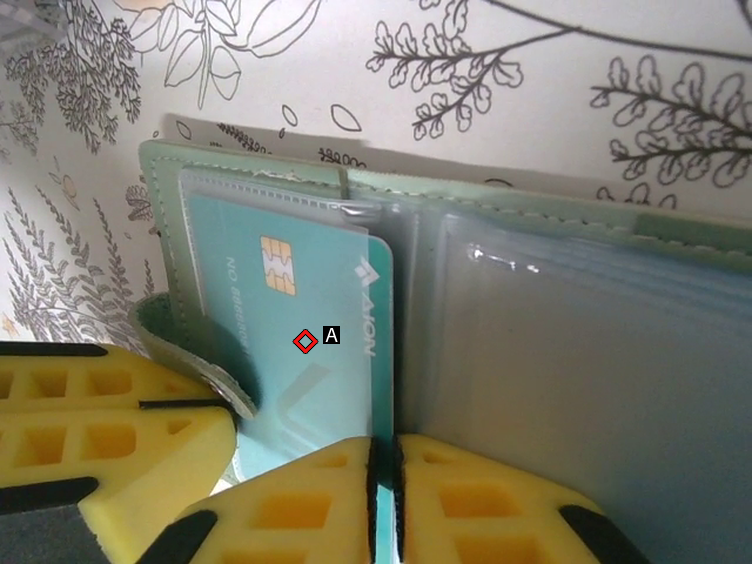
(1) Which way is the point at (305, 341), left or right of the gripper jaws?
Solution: Left
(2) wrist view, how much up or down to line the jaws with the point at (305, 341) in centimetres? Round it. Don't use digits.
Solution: Up by two centimetres
